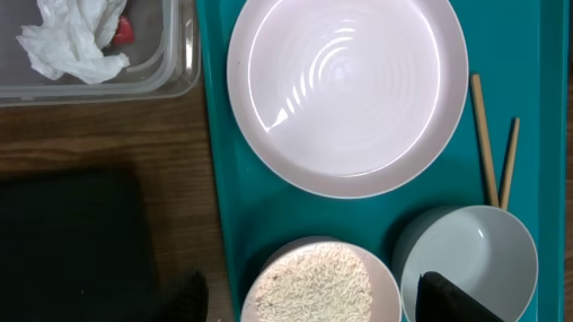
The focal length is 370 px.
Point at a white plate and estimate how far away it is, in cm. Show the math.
Pixel: (349, 55)
Edge pixels: (228, 75), (467, 75)
Apparent size = 467 − 228 = 239 px
Actual size ≈ 18.7 cm
Distance from the camera = focal length × actual size / apparent size = 370 × 18.7 / 239 = 28.9 cm
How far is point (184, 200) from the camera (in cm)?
28.3
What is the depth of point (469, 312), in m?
0.07
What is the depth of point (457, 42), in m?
0.29
